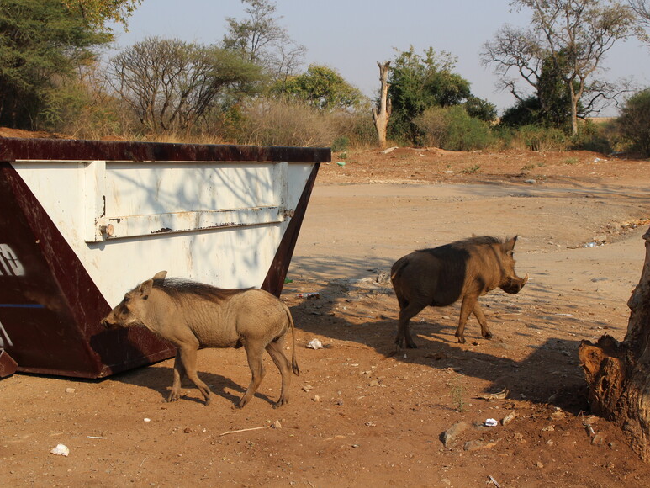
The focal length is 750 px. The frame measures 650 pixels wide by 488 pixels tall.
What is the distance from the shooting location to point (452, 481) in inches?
152

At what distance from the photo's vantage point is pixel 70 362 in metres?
5.30

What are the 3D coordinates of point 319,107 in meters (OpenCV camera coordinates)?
(-0.27, -7.34, 40.41)

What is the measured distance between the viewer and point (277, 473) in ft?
13.0

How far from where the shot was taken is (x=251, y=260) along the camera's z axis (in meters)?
6.64

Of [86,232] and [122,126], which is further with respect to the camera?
[122,126]

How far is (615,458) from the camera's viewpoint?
3935mm

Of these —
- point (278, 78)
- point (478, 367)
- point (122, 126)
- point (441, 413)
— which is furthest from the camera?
point (278, 78)

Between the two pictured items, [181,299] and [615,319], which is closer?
[181,299]

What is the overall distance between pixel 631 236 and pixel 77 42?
51.3 ft

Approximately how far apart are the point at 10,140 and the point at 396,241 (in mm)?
8705

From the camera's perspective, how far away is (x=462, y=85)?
37.7 m

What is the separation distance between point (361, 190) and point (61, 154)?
15.7 meters

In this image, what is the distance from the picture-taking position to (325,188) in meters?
20.9

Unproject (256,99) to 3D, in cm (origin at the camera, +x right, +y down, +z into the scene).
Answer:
(-279, -583, 3038)

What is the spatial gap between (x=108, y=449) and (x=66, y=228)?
1.50 meters

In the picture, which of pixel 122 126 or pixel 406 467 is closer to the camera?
pixel 406 467

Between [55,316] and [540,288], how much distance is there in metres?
5.72

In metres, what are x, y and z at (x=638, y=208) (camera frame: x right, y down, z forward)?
(6.79, -0.77, 16.34)

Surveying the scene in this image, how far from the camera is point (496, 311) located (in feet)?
25.5

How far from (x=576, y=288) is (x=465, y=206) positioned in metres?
7.69

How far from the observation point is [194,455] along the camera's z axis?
13.6 ft

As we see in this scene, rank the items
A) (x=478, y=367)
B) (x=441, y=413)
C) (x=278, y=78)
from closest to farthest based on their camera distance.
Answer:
(x=441, y=413) < (x=478, y=367) < (x=278, y=78)
